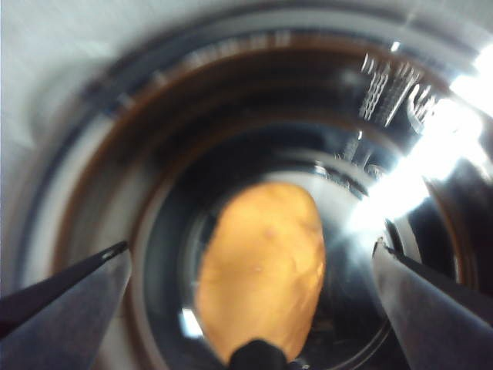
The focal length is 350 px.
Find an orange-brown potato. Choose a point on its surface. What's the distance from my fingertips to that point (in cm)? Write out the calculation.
Where the fingertips would meet: at (252, 251), depth: about 13.4 cm
Orange-brown potato: at (262, 263), depth: about 14.8 cm
Forward = object depth - fingertip depth = 14.8 - 13.4 = 1.4 cm
Right of the fingertips: about 0.4 cm
Down from the fingertips: about 0.8 cm
Straight-line distance = sqrt(forward^2 + right^2 + down^2) = sqrt(1.4^2 + 0.4^2 + 0.8^2) = 1.7 cm
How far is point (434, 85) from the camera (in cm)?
15.8
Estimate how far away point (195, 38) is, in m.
0.17
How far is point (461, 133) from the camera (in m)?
0.16
